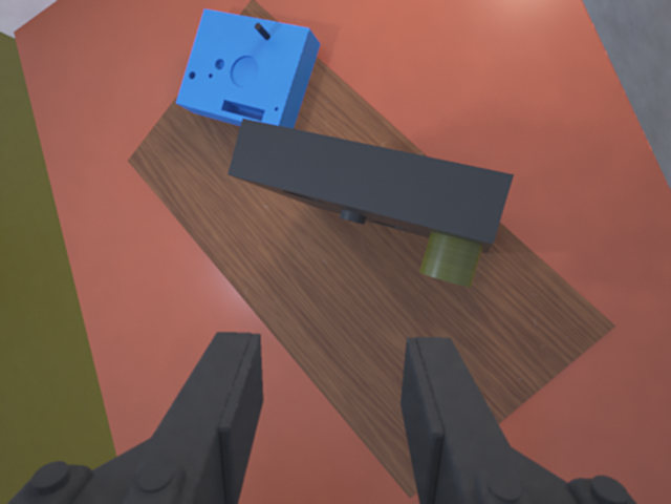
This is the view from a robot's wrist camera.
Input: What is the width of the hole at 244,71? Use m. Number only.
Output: 0.04
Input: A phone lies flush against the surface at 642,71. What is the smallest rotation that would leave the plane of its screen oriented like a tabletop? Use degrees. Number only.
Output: 90
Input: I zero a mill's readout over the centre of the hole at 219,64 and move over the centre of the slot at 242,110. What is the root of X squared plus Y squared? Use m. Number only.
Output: 0.07
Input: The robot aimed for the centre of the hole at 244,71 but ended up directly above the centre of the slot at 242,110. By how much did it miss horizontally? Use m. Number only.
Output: 0.05
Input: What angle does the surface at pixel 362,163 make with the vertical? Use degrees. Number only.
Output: 90
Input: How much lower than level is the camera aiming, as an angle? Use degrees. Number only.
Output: 71
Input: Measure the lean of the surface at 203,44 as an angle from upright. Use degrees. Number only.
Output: 90
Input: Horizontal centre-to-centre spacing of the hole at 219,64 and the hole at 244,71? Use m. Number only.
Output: 0.04
